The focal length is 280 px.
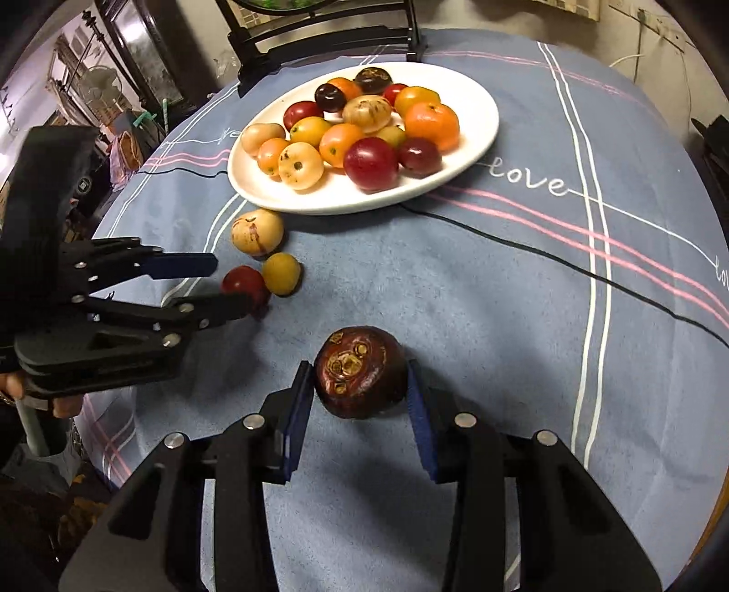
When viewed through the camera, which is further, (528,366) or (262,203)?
(262,203)

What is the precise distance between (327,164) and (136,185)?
0.414 metres

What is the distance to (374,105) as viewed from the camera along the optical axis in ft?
0.669

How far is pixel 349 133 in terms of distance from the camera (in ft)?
0.613

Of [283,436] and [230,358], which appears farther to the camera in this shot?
[230,358]

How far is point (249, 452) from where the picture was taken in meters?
0.062

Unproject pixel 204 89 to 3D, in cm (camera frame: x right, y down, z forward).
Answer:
(-86.6, -115.5, 104.3)

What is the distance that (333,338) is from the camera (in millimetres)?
121

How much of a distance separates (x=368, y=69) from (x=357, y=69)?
24 mm

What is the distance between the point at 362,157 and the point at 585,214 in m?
0.167

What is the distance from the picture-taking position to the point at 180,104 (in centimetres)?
109.9

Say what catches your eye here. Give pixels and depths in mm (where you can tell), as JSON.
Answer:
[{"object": "red fruit", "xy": [243, 284], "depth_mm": 170}, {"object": "black chair", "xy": [317, 42]}, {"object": "dark purple mangosteen", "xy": [359, 371], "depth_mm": 108}]

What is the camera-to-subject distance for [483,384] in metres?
0.129

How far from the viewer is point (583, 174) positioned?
0.523 feet

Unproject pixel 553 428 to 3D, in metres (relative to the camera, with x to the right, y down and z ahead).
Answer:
(0.100, 0.068, 0.108)

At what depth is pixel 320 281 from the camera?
181mm

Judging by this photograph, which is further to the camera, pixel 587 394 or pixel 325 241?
pixel 325 241
